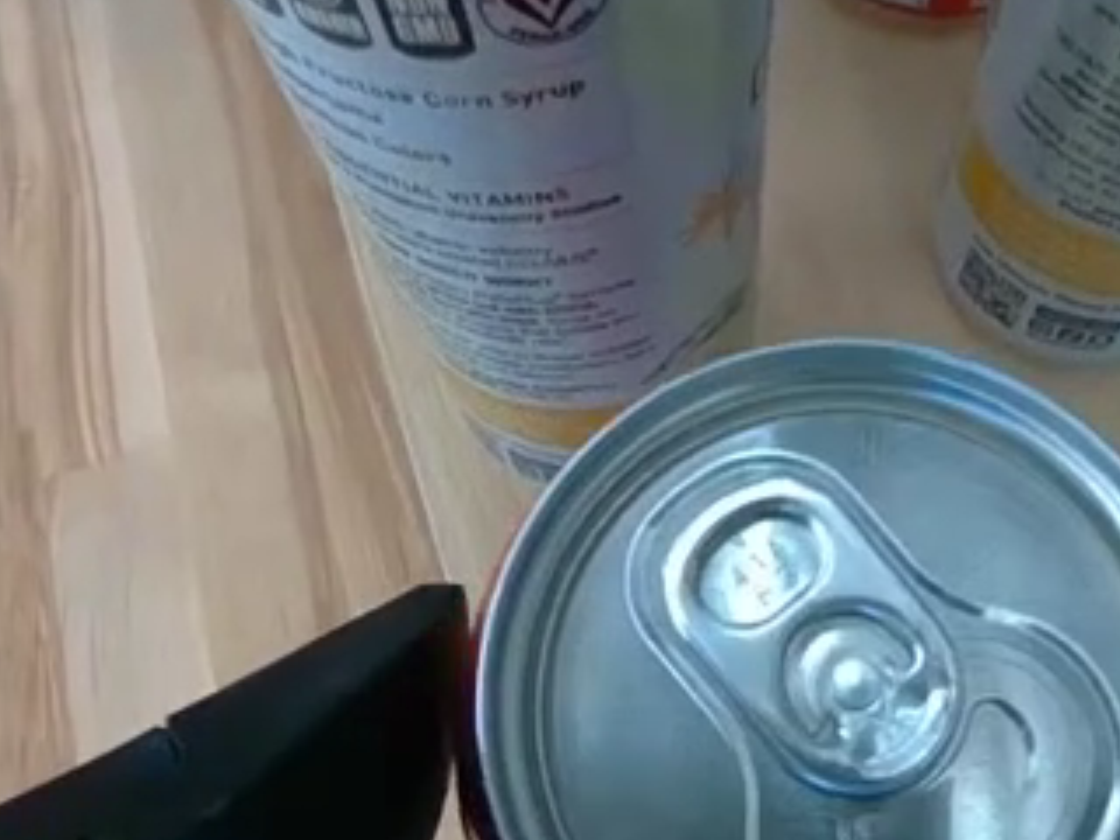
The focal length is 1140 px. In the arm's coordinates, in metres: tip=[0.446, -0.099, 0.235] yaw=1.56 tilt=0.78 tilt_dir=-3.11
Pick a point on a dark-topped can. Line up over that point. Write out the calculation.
Dark-topped can: pixel (855, 712)
Going straight down, the gripper lands at: (833, 636)
Gap right in the image ≈ 0.001 m
Gap up in the image ≈ -0.011 m
Image right, in the arm's axes = (cos(yaw), sin(yaw)) = (cos(1.56), sin(1.56)) = (0.011, 1.000)
Image up, in the arm's axes = (-sin(yaw), cos(yaw)) = (-1.000, 0.011)
Move = gap right × image right + gap up × image up = 0.001 × (0.011, 1.000) + (-0.011) × (-1.000, 0.011) = (0.011, 0.001) m
Goal = tip + move = (0.446, -0.099) + (0.011, 0.001) = (0.457, -0.098) m
Distance to move = √(0.011² + 0.001²) = 0.011 m
Lined up before moving (within 0.02 m)? 0.011 < 0.02, so yes
